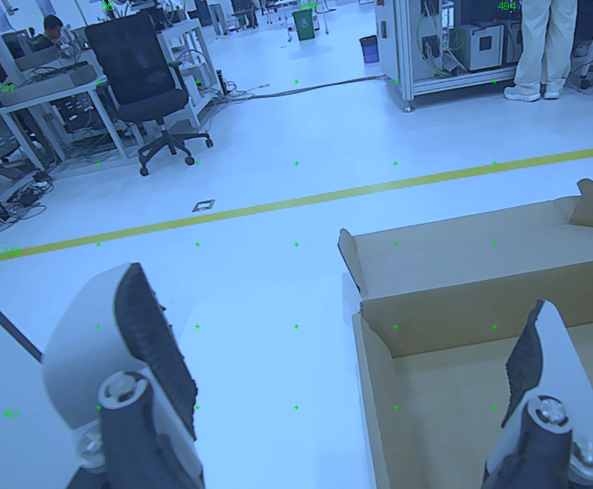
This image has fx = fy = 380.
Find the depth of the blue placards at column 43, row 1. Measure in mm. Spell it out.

Four thousand four hundred thirty-six millimetres

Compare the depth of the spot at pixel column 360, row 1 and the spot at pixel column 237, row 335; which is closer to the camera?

The spot at pixel column 237, row 335

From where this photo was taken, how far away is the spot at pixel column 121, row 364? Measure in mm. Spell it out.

Ninety millimetres

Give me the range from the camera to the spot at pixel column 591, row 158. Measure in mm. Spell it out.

One thousand eight hundred seventy millimetres

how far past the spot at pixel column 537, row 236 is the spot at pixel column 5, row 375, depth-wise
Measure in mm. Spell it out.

One hundred sixteen millimetres

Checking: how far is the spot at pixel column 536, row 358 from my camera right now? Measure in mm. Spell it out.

Ninety-one millimetres

